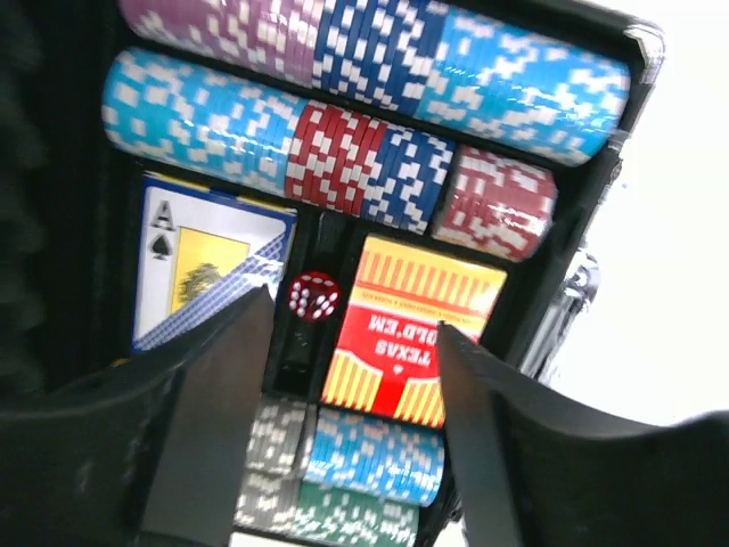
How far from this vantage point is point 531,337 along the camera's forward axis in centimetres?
19.9

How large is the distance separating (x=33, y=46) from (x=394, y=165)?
0.419ft

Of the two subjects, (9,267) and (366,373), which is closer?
(9,267)

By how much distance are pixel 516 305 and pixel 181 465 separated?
0.517ft

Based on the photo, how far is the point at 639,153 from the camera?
206mm

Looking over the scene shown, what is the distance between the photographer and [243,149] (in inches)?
6.37

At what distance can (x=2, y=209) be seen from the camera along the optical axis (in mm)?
161

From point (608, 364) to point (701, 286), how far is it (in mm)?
61

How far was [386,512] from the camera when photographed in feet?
0.792

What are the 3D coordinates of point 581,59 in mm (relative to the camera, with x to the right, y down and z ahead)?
(74, -76, 153)

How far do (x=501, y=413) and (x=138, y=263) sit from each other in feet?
0.587

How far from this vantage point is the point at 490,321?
21.2 centimetres

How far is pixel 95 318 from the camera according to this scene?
197 mm

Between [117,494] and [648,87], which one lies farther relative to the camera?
[648,87]

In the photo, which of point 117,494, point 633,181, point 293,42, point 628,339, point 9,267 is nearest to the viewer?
point 117,494

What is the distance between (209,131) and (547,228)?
13.3cm

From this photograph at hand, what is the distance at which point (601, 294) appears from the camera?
233 millimetres

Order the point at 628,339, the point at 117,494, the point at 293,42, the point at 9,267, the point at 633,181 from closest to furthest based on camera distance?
the point at 117,494
the point at 293,42
the point at 9,267
the point at 633,181
the point at 628,339

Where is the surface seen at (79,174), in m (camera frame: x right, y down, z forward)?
(-0.112, -0.040, 0.171)

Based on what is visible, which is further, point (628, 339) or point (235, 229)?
point (628, 339)

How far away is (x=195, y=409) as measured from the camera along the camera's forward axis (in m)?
0.090

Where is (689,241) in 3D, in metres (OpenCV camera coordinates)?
(0.162, -0.019, 0.221)

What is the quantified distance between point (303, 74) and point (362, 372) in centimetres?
13.6
